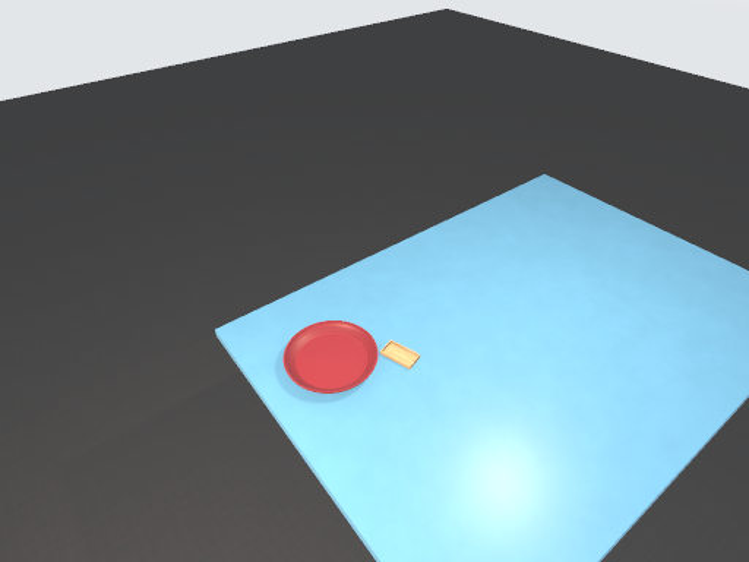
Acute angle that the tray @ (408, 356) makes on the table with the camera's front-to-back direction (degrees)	54
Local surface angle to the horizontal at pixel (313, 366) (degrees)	0
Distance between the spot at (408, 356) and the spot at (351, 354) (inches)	5.2
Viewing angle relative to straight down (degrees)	49
